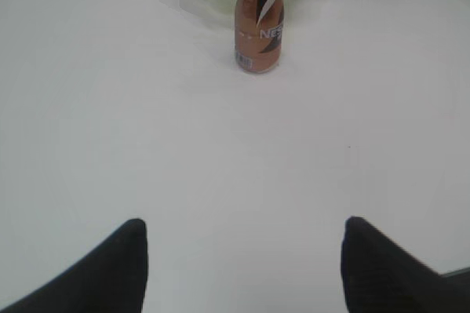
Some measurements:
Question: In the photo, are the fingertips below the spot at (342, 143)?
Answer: Yes.

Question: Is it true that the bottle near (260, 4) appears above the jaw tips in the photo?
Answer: Yes.

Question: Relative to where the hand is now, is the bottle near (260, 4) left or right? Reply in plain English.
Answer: The side of the gripper that the bottle near (260, 4) is on is the right.

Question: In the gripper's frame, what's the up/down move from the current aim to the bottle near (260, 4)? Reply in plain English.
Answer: The TCP, moving up or down in the tool frame to center on the bottle near (260, 4), needs to go 63 mm up.

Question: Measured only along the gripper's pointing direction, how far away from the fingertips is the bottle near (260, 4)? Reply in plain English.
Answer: The fingertips would draw level with the bottle near (260, 4) after a forward move of 342 mm.

